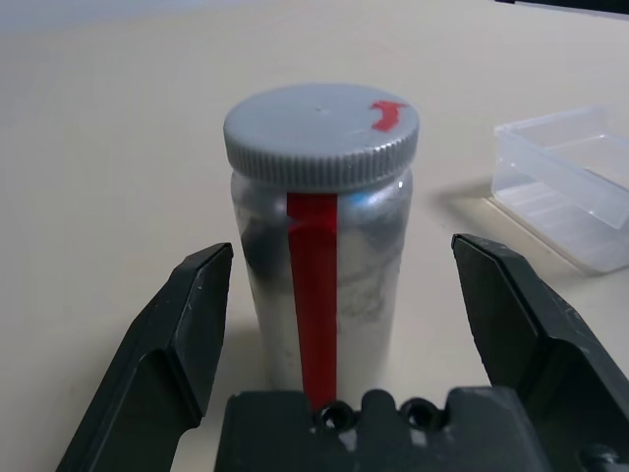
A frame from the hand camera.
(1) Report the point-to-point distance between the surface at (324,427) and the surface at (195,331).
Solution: approx. 1.7 inches
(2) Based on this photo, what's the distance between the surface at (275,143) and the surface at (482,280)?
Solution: approx. 2.6 inches
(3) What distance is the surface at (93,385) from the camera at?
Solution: approx. 5.9 inches
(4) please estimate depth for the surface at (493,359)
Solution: approx. 3.8 inches
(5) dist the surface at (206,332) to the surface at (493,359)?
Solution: approx. 2.8 inches
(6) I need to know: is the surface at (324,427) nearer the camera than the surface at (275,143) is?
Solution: yes
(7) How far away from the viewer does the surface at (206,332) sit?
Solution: approx. 3.8 inches
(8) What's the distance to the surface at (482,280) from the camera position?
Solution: approx. 4.1 inches
